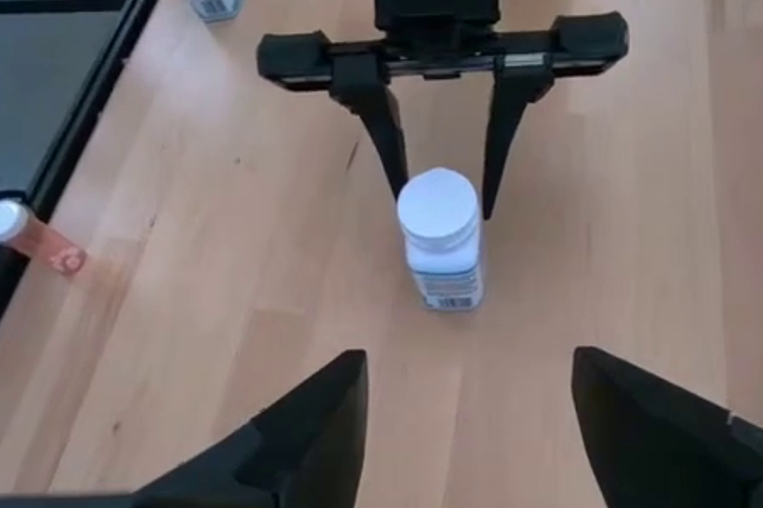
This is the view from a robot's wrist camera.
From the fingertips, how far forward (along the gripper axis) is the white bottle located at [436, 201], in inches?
6.6 in
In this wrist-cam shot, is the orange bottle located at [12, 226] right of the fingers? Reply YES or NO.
NO
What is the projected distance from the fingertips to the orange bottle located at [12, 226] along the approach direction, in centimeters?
23.2 cm
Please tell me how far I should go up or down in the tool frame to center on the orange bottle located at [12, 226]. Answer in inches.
1.2 in down
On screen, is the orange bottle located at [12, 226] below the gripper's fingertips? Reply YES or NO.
NO
